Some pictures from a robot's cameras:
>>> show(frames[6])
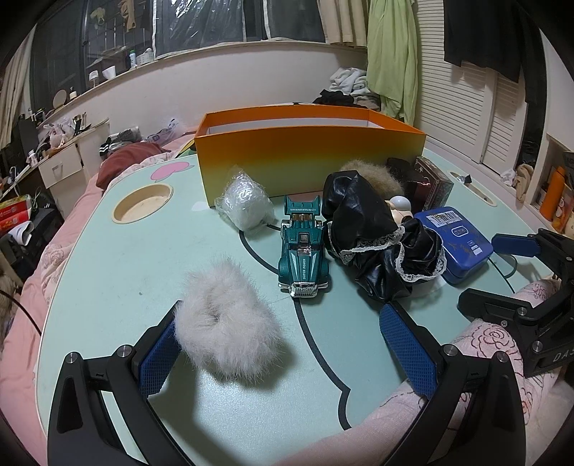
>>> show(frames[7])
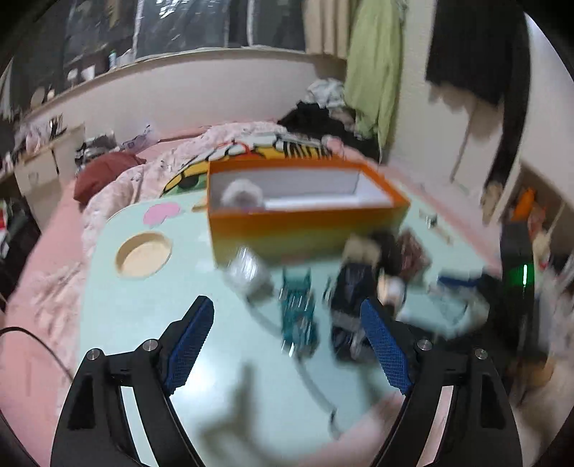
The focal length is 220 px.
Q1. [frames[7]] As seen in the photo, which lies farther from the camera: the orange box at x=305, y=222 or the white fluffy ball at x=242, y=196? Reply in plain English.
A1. The white fluffy ball is deeper.

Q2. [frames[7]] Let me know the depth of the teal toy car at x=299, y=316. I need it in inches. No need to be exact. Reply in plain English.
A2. The teal toy car at x=299, y=316 sits about 6 inches away.

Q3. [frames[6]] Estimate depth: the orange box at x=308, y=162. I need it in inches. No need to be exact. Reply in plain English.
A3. It's about 7 inches away.

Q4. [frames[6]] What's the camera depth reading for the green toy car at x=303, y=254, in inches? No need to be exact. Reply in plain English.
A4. That's 5 inches.

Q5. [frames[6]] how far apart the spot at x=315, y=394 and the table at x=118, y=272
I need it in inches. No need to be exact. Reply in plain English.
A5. It's about 6 inches.

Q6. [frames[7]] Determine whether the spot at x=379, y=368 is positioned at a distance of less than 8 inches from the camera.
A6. yes

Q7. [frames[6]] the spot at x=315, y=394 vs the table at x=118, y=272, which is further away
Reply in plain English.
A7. I'd go with the table at x=118, y=272.

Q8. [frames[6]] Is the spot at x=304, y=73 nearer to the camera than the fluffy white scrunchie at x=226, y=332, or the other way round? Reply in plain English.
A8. The fluffy white scrunchie at x=226, y=332 is closest.

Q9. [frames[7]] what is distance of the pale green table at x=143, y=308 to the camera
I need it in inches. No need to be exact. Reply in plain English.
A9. 7 inches, roughly.

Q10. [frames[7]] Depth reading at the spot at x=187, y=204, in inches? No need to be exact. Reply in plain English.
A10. Somewhere near 12 inches.

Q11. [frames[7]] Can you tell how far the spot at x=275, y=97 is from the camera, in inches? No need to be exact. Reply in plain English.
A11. The depth is 50 inches.

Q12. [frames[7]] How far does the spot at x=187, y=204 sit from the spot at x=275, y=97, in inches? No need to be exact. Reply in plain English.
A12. Around 52 inches, point to point.

